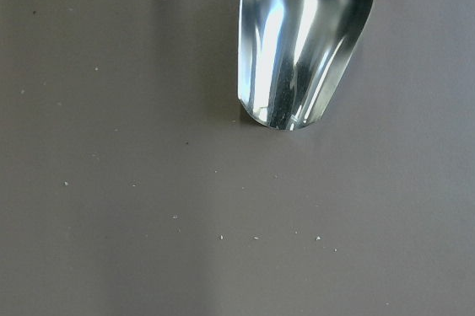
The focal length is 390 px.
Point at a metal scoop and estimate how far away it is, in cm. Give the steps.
Pixel: (298, 41)
Endpoints: (238, 63), (348, 63)
Size in the image = 348 - 238 = 110 px
Physical size ≈ 8.3 cm
Depth = focal length · physical size / size in the image = 390 · 8.3 / 110 = 29.4 cm
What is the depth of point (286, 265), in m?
0.327
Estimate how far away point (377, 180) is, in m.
0.324
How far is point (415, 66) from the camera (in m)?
0.321
